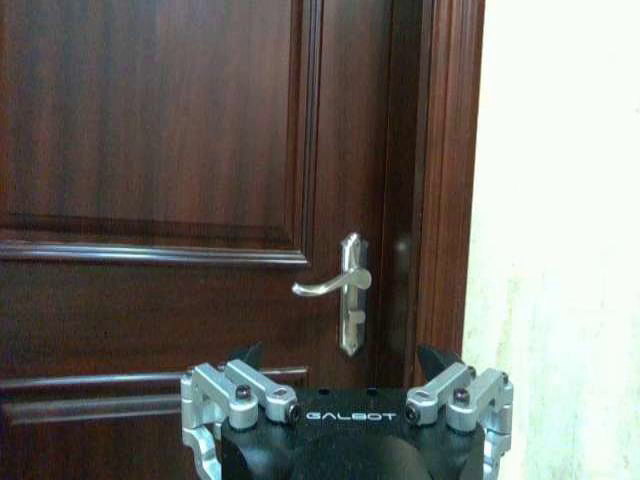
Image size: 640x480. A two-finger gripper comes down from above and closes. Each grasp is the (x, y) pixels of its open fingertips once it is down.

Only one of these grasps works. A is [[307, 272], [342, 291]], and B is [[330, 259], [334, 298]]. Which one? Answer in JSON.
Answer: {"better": "B", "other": "slips"}

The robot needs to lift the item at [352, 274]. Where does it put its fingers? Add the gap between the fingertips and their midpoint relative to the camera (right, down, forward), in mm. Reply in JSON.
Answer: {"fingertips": [[327, 265], [329, 296]], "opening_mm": 34, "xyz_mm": [4, 42, 476]}

